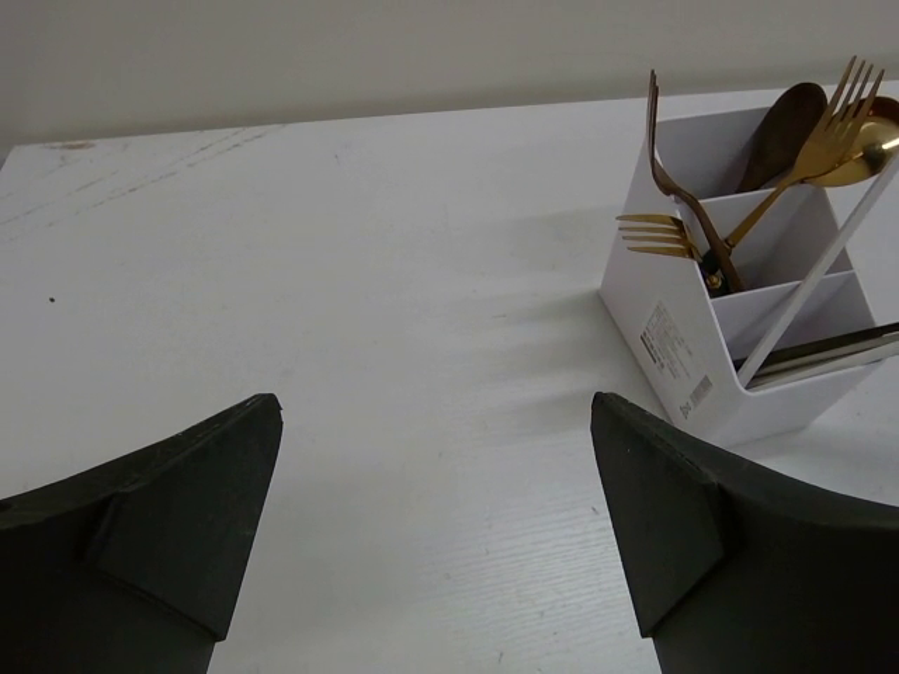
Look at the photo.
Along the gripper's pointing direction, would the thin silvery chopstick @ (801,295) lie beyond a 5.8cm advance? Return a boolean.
True

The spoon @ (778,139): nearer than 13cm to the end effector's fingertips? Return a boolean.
False

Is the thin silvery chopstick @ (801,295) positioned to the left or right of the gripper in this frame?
Right

